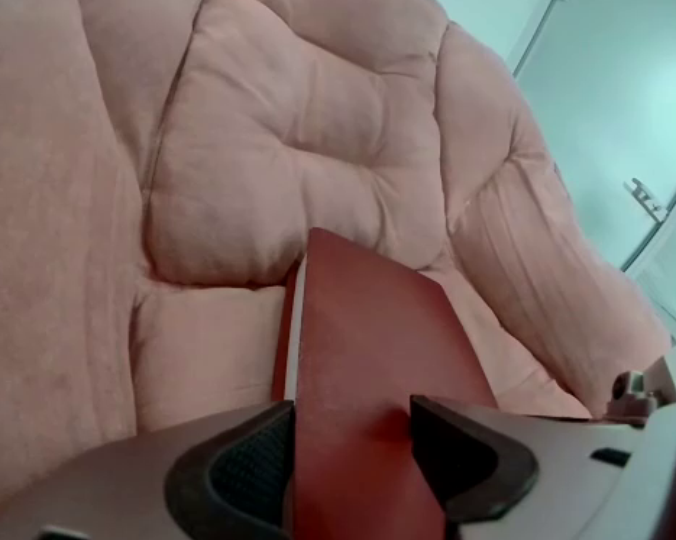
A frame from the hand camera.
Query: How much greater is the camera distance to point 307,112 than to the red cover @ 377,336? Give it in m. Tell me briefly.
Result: Relative to the camera, point 307,112 is deeper than the red cover @ 377,336 by 0.086 m.
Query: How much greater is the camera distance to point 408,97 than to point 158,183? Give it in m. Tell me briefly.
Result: Relative to the camera, point 408,97 is deeper than point 158,183 by 0.132 m.
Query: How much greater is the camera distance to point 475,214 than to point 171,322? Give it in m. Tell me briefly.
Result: Relative to the camera, point 475,214 is deeper than point 171,322 by 0.170 m.
